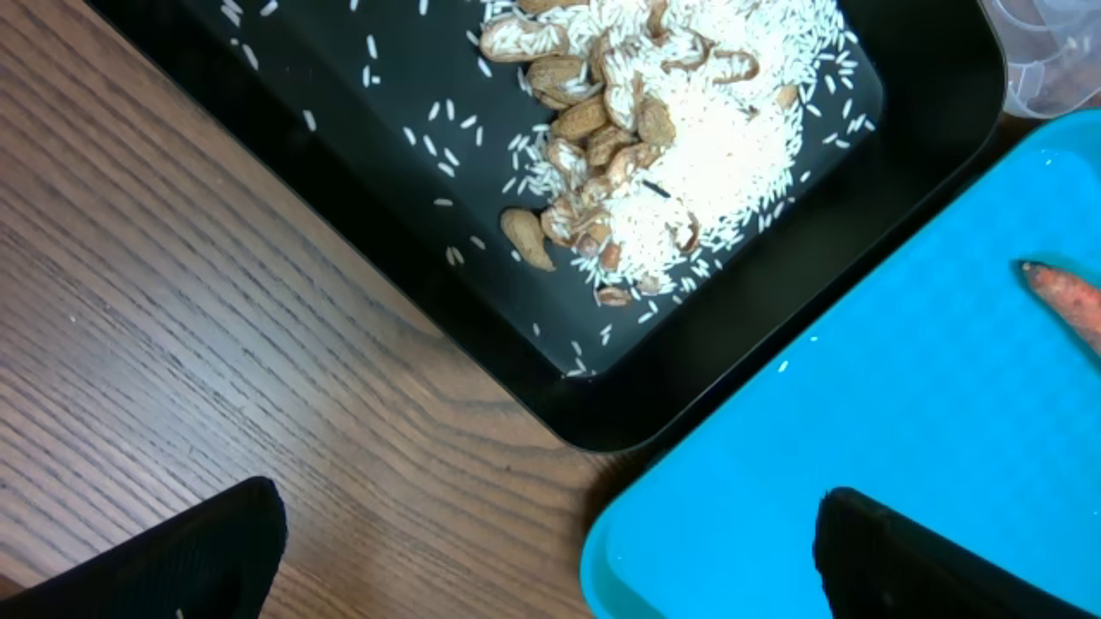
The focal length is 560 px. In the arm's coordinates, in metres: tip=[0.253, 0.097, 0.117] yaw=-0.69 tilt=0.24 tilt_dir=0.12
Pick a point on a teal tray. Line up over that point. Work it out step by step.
Teal tray: pixel (922, 404)
Going straight down, the gripper lands at: (495, 314)
Offset right in the image ≈ 0.197 m
Offset up in the image ≈ -0.052 m
Image right, in the arm's axes = (cos(yaw), sin(yaw)) = (cos(-0.69), sin(-0.69)) = (0.771, -0.637)
Image up, in the arm's axes = (-sin(yaw), cos(yaw)) = (0.637, 0.771)
Move = offset right × image right + offset up × image up = 0.197 × (0.771, -0.637) + (-0.052) × (0.637, 0.771) = (0.119, -0.166) m
Target = tip + move = (0.253, 0.097) + (0.119, -0.166) = (0.372, -0.069) m
Distance to move = √(0.119² + (-0.166)²) = 0.204 m
Already lined up (within 0.02 m)? 0.204 ≥ 0.02, so no
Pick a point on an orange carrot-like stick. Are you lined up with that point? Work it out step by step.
Orange carrot-like stick: pixel (1064, 291)
Going straight down, the gripper lands at: (495, 314)
Offset right in the image ≈ 0.239 m
Offset up in the image ≈ 0.004 m
Image right, in the arm's axes = (cos(yaw), sin(yaw)) = (cos(-0.69), sin(-0.69)) = (0.771, -0.637)
Image up, in the arm's axes = (-sin(yaw), cos(yaw)) = (0.637, 0.771)
Move = offset right × image right + offset up × image up = 0.239 × (0.771, -0.637) + 0.004 × (0.637, 0.771) = (0.187, -0.149) m
Target = tip + move = (0.253, 0.097) + (0.187, -0.149) = (0.440, -0.052) m
Distance to move = √(0.187² + (-0.149)²) = 0.239 m
Lined up (within 0.02 m)? 0.239 ≥ 0.02, so no
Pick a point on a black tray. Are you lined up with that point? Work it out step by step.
Black tray: pixel (369, 186)
Going straight down, the gripper lands at: (495, 314)
Offset right in the image ≈ -0.042 m
Offset up in the image ≈ 0.047 m
Image right, in the arm's axes = (cos(yaw), sin(yaw)) = (cos(-0.69), sin(-0.69)) = (0.771, -0.637)
Image up, in the arm's axes = (-sin(yaw), cos(yaw)) = (0.637, 0.771)
Move = offset right × image right + offset up × image up = -0.042 × (0.771, -0.637) + 0.047 × (0.637, 0.771) = (-0.002, 0.063) m
Target = tip + move = (0.253, 0.097) + (-0.002, 0.063) = (0.251, 0.160) m
Distance to move = √((-0.002)² + 0.063²) = 0.063 m
Lined up (within 0.02 m)? 0.063 ≥ 0.02, so no
